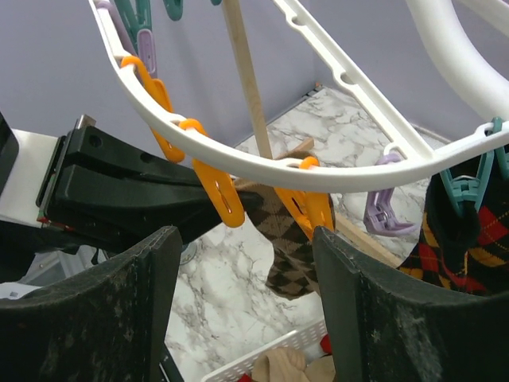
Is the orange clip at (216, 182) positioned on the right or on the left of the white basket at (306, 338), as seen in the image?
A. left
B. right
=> A
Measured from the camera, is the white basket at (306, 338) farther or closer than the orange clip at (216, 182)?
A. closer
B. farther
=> B
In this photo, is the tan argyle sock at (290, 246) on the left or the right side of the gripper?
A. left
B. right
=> B
